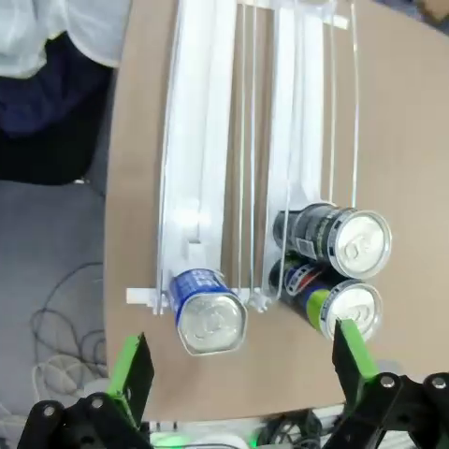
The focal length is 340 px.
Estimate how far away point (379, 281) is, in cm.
43.3
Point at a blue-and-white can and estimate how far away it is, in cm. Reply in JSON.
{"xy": [208, 314], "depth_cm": 23.3}
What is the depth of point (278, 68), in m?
0.362
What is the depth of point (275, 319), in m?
0.403
